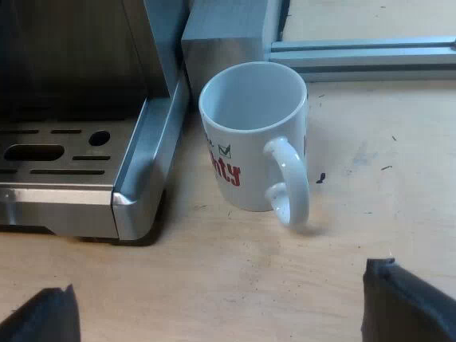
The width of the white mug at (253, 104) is 0.076 m.
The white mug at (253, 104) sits 0.415 m from the camera.
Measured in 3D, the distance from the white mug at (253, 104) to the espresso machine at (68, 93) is 0.179 m.
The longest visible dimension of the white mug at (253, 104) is 0.121 m.
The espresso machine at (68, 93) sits 0.465 m from the camera.
